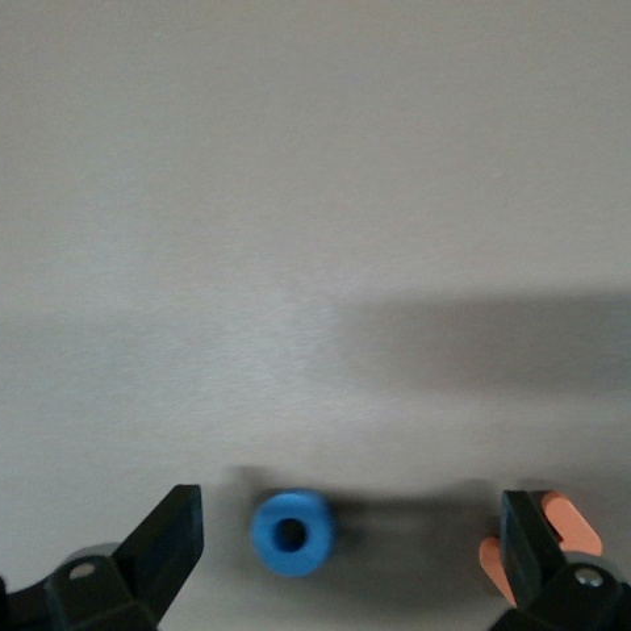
Determine whether the orange letter at (x=565, y=523) is within 4 in of the end-effector fingertips.
Yes
